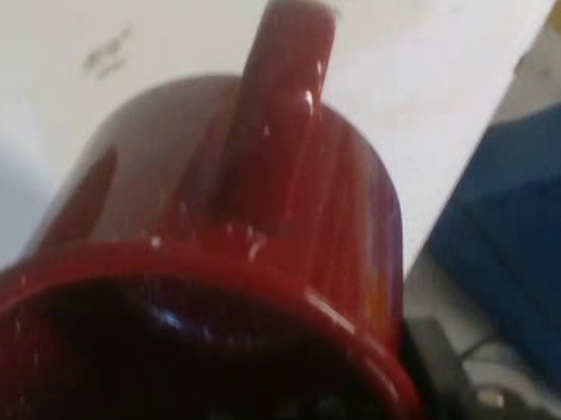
Depth of the surface at <355, 333> from the viewer in cm? Tell me briefly.
Looks like 14.1 cm.

From the camera's point of view, how much farther is the surface at <13, 126> than the surface at <48, 360> in cm? Tell me briefly.
16.0 cm.

Which would the camera see as farther away: the surface at <485, 403> or the surface at <61, 105>? Tell me briefly.
The surface at <61, 105>, I'd say.

From the camera, how far is the surface at <371, 274> in cm? Tell me briefly.
Close to 15.9 cm.

How far back from the lens is the surface at <293, 276> in cm? Tell me briefly.
13.9 cm or so.

The surface at <355, 333> and the surface at <61, 105>: distance in cm? Tell me briefly.
I'd say 25.2 cm.

